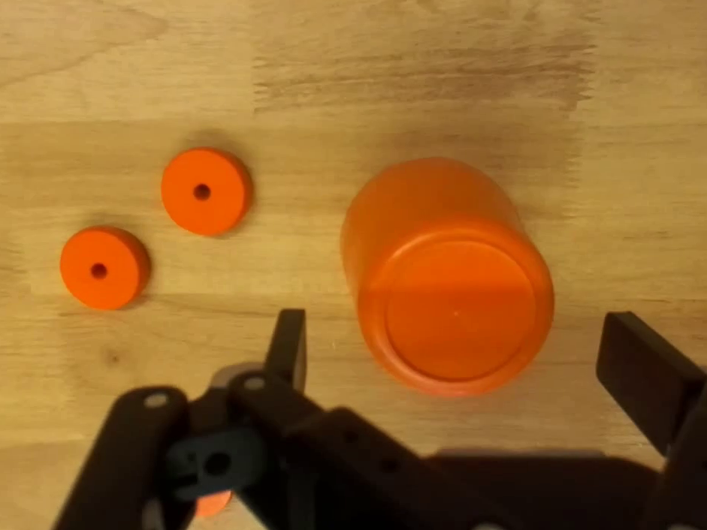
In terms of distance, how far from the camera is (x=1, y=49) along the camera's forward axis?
225 mm

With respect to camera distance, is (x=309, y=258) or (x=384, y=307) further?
(x=309, y=258)

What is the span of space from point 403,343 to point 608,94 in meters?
0.139

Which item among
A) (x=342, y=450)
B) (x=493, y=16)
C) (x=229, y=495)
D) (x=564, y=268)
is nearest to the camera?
(x=342, y=450)

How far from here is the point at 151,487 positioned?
0.281 ft

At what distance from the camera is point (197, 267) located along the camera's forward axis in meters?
0.246

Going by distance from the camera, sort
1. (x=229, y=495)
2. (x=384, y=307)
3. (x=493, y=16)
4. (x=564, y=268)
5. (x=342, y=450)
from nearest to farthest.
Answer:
(x=342, y=450), (x=384, y=307), (x=493, y=16), (x=564, y=268), (x=229, y=495)

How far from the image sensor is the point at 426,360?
0.536ft

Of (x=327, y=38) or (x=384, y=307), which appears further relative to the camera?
(x=327, y=38)

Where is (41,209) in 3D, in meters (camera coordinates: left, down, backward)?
(0.137, -0.025, -0.242)

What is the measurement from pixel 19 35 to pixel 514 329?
0.731ft

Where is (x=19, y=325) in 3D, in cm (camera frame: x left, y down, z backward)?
(15.7, 2.8, -25.7)

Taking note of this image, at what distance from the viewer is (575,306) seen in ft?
0.803

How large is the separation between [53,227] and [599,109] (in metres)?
0.238

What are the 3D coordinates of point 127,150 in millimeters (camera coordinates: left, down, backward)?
(96, -49, -234)

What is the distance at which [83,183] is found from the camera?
238 millimetres

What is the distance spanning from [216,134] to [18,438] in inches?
7.25

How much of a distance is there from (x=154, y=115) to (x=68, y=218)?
6.1cm

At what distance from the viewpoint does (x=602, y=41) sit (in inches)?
8.50

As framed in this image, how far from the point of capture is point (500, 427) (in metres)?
0.262

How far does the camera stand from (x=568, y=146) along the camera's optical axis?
22.7 centimetres

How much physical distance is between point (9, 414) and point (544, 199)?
27.2cm

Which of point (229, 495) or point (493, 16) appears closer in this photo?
point (493, 16)
